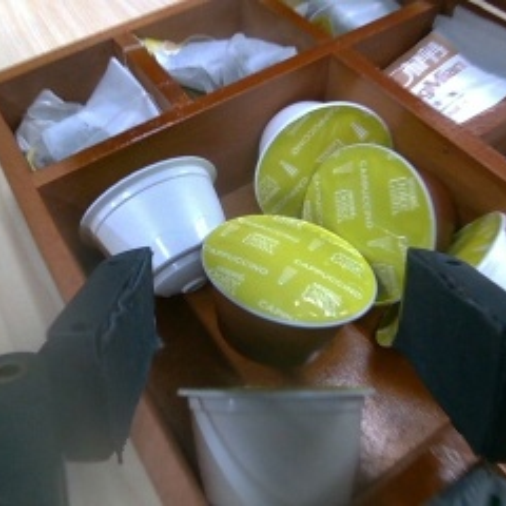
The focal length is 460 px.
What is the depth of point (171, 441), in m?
0.098
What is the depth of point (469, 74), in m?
0.179
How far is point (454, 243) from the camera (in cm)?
14.3
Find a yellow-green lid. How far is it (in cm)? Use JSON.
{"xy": [285, 268], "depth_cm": 13.3}
